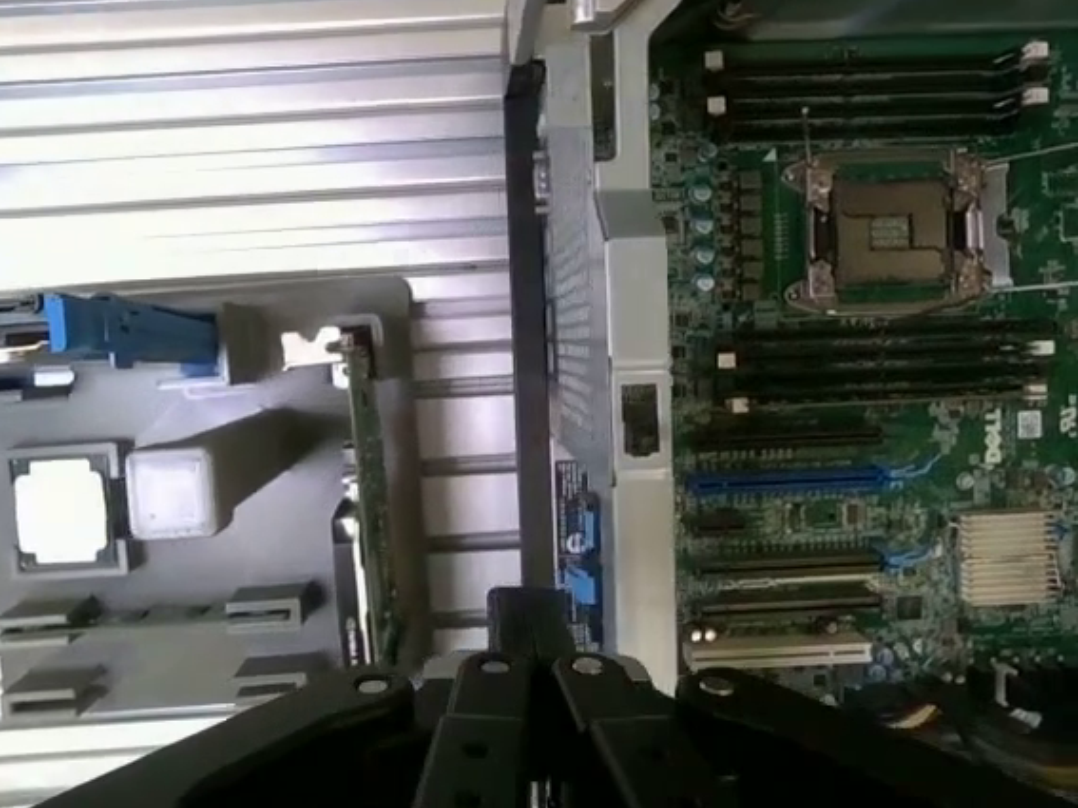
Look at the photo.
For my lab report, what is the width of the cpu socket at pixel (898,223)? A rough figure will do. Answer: 9 cm
